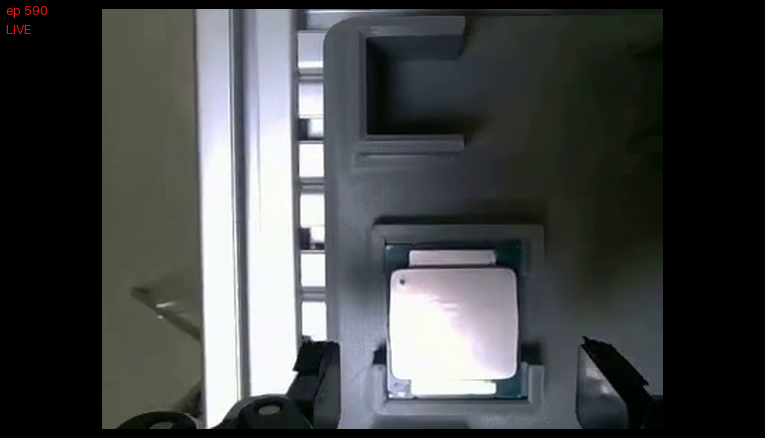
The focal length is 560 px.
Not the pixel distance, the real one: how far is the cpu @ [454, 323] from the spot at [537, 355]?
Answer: 3.8 centimeters.
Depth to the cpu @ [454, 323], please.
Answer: 18.4 centimeters.
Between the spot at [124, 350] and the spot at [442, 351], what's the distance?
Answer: 111.3 centimeters.
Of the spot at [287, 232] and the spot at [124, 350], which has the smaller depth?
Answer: The spot at [287, 232].
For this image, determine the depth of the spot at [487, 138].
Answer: 19.2 centimeters.
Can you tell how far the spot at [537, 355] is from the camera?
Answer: 20.0 centimeters.
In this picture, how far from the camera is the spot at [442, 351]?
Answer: 18.6 centimeters.
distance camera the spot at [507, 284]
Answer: 18.2 centimeters.
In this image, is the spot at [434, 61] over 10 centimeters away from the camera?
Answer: Yes.
